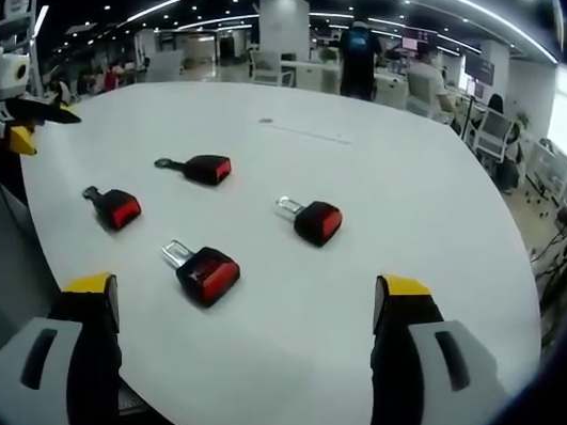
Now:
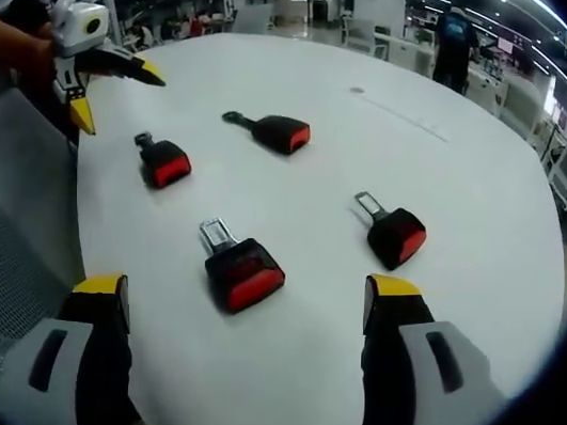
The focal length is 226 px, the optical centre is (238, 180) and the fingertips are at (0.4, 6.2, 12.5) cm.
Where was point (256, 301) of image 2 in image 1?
[223, 293]
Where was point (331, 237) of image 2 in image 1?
[265, 235]
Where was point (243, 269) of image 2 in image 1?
[209, 267]
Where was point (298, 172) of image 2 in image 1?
[226, 196]
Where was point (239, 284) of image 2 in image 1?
[208, 279]
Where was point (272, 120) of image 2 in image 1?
[198, 159]
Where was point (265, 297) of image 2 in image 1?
[228, 288]
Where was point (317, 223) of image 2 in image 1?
[251, 228]
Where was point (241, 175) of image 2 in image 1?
[182, 207]
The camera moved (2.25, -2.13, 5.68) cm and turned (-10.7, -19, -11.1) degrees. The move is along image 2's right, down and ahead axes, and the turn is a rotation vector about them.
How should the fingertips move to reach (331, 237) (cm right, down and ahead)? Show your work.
In image 1: (265, 235)
Lens distortion: too large to triangulate
Depth ≈ 19.2 cm
Right of the camera ≈ 8.6 cm
Down from the camera ≈ 5.3 cm
From the fingertips = (right, down, depth) - fingertips = (8.6, 5.3, 19.2) - (0.4, 6.2, 12.5) = (8.2, -0.9, 6.7) cm
Between the fingers? no
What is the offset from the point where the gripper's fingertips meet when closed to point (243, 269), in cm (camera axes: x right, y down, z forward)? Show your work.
In image 1: (209, 267)
Lens distortion: small
Corrected for the turn = (209, 267) rotated by (10.7, 19, 11.1) degrees = (272, 222)
Disparity in y = 222 - 269 = -47 px
Pixels from centre = 222 - 180 = 42 px
Depth = (focal length · move down - pixels from centre · move ahead) / disparity = (226 · (-2.13) - 42 · 5.68) / (-47) = (-481.38 - 238.56) / (-47) = -719.94 / (-47) = 15.3 cm
Right of the camera ≈ 0.4 cm
Down from the camera ≈ 6.4 cm
From the fingertips = (right, down, depth) - fingertips = (0.4, 6.4, 15.3) - (0.4, 6.2, 12.5) = (0.0, 0.2, 2.8) cm
Between the fingers? no
